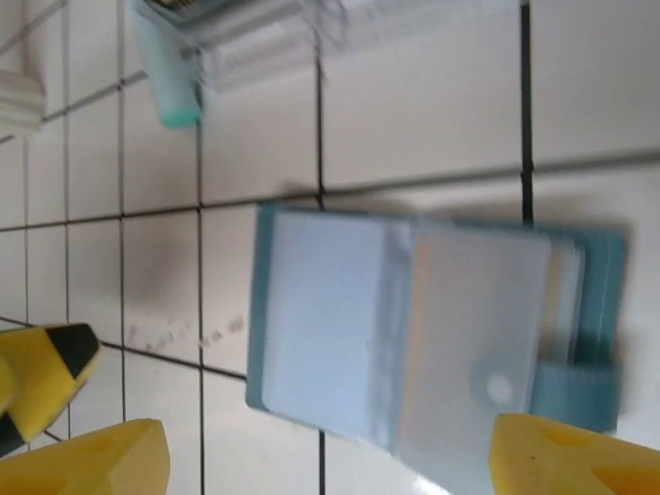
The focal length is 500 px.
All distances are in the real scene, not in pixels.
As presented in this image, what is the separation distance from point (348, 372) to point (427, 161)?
95 millimetres

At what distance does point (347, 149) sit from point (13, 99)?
376 mm

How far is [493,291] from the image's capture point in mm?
174

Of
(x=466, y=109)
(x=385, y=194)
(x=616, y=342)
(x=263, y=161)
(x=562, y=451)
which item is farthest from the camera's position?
(x=263, y=161)

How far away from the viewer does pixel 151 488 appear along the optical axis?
0.278 feet

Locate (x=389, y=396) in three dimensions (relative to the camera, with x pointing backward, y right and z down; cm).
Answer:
(-20.4, 2.4, 6.1)

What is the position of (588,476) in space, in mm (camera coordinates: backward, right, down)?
(-67, 34, 31)

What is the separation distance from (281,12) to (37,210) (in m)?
0.353

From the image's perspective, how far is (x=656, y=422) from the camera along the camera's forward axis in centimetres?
15.7

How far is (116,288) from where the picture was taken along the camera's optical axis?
38.1 cm

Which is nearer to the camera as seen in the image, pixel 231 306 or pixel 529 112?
pixel 529 112

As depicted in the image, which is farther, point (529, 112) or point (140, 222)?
point (140, 222)

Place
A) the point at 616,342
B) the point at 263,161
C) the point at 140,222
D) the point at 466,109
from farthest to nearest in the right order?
the point at 140,222
the point at 263,161
the point at 466,109
the point at 616,342

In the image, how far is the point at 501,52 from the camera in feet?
0.624

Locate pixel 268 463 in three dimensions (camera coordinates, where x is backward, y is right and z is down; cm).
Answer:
(-27.1, -3.4, 11.9)

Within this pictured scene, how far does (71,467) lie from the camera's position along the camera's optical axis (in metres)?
0.069

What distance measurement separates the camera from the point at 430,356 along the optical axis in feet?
0.626

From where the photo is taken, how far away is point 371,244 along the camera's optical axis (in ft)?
0.687

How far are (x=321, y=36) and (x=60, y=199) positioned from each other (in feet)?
1.053

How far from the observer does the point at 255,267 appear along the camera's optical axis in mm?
247

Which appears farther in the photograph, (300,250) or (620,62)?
(300,250)

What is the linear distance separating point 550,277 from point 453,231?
0.125ft

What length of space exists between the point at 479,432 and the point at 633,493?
4.38 inches
